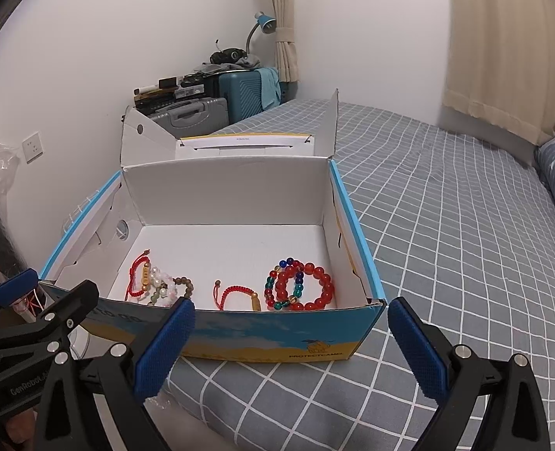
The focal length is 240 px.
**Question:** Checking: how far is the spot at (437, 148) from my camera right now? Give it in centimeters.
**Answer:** Looks like 80 cm.

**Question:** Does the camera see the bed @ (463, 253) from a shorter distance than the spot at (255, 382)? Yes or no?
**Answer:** No.

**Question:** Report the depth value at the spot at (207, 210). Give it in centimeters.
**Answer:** 38 cm, roughly.

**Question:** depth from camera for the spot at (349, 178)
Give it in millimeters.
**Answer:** Depth: 562 mm.

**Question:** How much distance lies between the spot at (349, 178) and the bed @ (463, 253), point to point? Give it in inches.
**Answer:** About 13 in apart.

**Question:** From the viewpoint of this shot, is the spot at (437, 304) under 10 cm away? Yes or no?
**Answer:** No.

